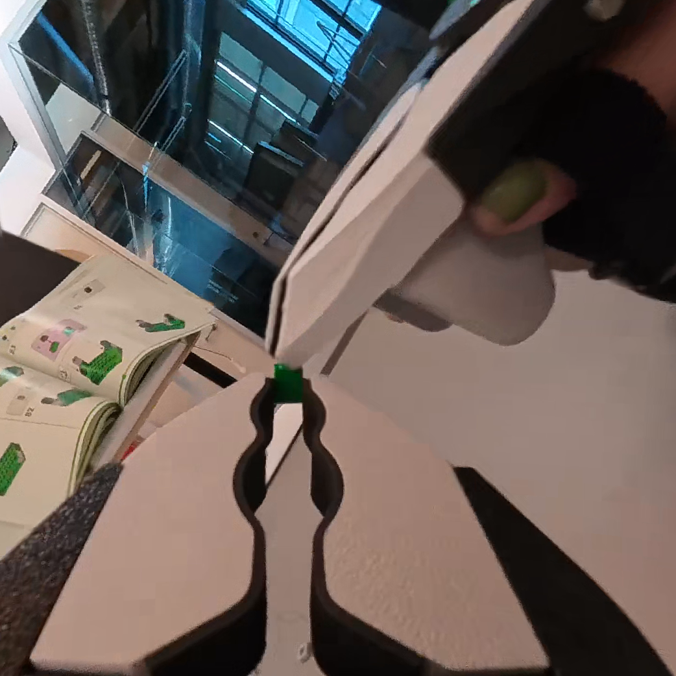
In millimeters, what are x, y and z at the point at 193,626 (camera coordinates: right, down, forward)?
(-19, 37, 61)

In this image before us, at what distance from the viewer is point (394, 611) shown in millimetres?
66

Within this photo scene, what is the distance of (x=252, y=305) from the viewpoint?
14.700ft

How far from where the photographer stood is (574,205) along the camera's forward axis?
13.2 cm

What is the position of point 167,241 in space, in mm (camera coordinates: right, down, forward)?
(-1539, -797, 4630)

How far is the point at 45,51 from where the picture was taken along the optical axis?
141.82 inches

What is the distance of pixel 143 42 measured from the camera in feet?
16.99

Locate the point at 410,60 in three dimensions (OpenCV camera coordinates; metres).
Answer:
(0.422, -1.765, 3.861)

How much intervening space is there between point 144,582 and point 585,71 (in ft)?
0.42

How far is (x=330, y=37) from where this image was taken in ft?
18.00

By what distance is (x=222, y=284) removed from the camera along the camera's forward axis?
14.880ft

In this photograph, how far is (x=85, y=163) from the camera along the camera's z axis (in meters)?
4.13

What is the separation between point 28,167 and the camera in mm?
3724
